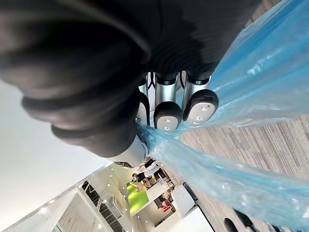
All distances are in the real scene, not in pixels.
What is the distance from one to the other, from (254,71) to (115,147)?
0.612 ft

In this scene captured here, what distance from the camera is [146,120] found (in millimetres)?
121

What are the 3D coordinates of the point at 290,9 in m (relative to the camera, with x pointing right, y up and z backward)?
(0.140, 0.111, -0.139)

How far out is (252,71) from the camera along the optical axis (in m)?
0.176

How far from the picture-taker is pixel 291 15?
0.140 metres

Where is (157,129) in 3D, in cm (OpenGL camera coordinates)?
(0.6, -0.6, -12.5)

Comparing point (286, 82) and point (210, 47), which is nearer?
point (210, 47)

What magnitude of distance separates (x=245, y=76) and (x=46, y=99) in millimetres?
206

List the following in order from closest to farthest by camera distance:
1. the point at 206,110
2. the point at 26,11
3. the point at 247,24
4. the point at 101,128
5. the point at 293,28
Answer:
the point at 26,11 < the point at 101,128 < the point at 206,110 < the point at 293,28 < the point at 247,24

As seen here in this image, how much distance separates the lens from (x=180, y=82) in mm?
138

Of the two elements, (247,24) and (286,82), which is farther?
(247,24)

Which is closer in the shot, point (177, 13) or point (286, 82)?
point (177, 13)

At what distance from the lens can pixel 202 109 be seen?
107 millimetres

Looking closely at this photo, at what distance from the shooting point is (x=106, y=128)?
66mm

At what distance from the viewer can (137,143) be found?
109 mm

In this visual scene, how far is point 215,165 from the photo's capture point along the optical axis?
0.453ft

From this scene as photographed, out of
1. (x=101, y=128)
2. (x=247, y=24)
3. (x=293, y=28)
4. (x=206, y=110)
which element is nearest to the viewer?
(x=101, y=128)

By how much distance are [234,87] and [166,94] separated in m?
0.115

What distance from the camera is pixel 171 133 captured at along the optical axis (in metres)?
0.138

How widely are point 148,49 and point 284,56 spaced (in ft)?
0.608

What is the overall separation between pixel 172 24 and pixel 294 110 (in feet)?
0.824

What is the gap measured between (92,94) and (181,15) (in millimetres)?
39

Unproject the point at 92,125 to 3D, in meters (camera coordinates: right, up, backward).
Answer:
(-0.024, -0.002, -0.061)
